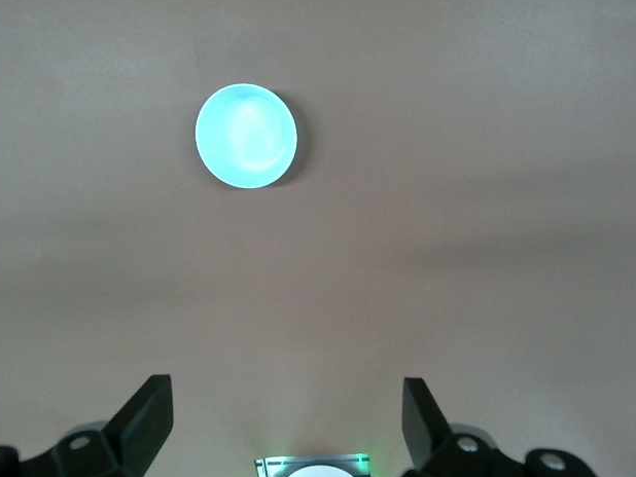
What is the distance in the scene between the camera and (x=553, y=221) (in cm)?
53.4

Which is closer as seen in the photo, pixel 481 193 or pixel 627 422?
pixel 481 193

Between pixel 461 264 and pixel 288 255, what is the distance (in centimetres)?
24.3

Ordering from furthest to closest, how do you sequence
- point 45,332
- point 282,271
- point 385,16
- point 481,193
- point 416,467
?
1. point 45,332
2. point 282,271
3. point 481,193
4. point 385,16
5. point 416,467

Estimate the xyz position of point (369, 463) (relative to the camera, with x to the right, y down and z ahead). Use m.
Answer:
(0.090, 0.388, 0.679)

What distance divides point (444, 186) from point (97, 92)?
1.503ft

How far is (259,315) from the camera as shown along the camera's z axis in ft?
1.940

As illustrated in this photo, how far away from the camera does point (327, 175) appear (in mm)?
523

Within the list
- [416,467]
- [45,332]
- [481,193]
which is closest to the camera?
[416,467]

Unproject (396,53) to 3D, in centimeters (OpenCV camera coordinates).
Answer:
(9.4, -22.0, 47.4)

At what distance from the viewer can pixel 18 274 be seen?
0.580 meters

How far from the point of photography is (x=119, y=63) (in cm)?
48.5

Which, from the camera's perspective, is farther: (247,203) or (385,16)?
(247,203)

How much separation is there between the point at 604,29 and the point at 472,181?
22.0cm

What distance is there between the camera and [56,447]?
0.103 m

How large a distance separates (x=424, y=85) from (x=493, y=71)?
83 millimetres

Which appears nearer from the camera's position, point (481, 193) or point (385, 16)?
point (385, 16)

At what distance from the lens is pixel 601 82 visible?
0.478m

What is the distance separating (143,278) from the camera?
1.893 feet

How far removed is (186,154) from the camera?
51.9 cm

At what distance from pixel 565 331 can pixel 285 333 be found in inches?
16.44

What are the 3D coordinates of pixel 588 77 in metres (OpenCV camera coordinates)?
(0.325, -0.194, 0.477)

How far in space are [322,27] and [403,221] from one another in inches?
10.29
